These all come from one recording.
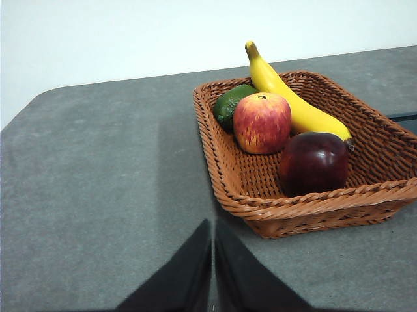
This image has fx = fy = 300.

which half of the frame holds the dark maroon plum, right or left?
right
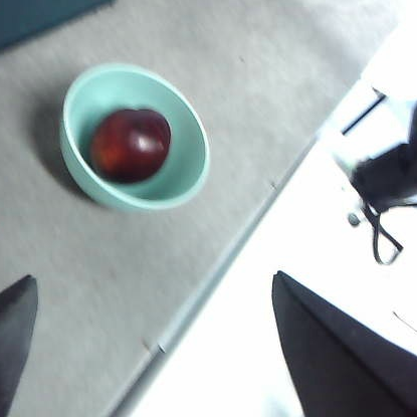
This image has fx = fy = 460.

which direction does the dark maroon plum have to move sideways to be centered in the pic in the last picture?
right
